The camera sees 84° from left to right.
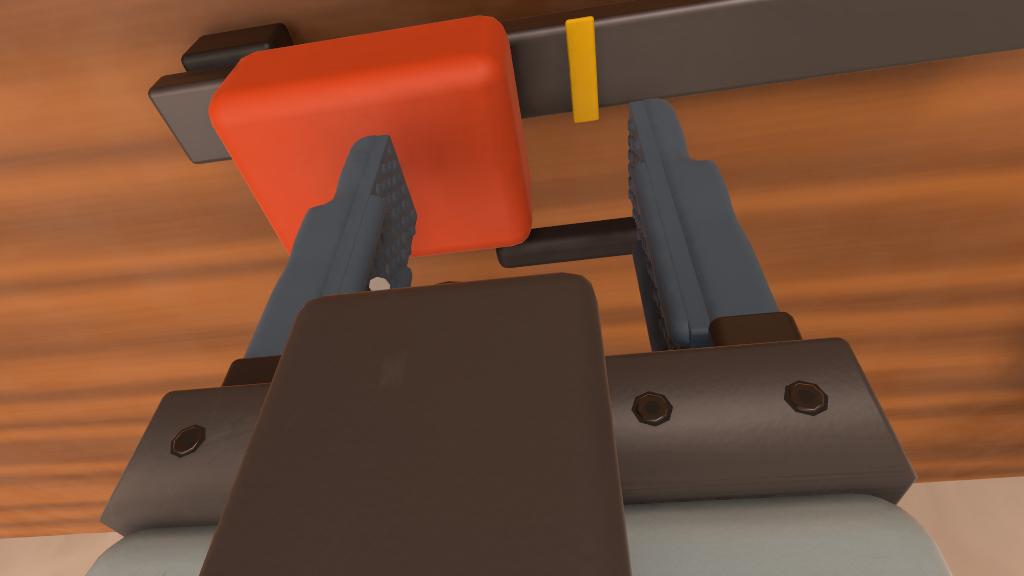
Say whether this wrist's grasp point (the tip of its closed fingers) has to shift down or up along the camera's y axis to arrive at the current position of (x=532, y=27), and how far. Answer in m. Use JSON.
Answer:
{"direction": "up", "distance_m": 0.060}

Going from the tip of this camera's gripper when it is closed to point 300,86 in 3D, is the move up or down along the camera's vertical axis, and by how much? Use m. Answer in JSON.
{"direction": "up", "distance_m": 0.023}

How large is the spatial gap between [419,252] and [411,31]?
0.233 feet

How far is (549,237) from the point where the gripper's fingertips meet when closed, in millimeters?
52

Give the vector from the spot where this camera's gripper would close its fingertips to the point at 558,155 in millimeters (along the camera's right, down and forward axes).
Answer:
(23, -33, 132)

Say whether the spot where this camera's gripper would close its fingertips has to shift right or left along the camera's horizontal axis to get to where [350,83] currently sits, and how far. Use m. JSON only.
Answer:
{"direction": "left", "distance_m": 0.046}

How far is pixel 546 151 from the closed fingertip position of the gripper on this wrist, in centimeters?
13.5

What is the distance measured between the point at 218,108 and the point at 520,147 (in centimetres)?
8.9

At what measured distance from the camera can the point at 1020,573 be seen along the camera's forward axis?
4.070 feet

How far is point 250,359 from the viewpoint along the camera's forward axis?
0.315 feet

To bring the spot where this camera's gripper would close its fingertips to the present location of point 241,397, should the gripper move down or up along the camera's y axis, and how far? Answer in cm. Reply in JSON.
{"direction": "down", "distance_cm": 4.9}

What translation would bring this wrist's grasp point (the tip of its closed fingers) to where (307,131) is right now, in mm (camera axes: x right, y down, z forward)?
(-60, -12, 11)

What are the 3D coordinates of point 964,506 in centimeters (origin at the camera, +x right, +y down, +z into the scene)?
(112.2, 54.2, 140.7)

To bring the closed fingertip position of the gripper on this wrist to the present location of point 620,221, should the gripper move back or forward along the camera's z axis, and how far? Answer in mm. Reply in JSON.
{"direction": "forward", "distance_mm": 48}

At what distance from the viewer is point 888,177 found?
0.294m

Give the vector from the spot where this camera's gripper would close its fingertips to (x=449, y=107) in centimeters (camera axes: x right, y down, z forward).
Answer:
(-1.8, -1.7, 0.5)

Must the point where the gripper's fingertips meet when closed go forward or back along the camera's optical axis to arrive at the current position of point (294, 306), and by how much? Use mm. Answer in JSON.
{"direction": "back", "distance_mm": 49}

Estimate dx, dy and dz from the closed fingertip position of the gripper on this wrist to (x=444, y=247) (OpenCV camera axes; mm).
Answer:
(-24, 20, 43)

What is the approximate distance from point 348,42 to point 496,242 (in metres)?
0.078

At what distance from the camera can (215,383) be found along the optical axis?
0.430 m
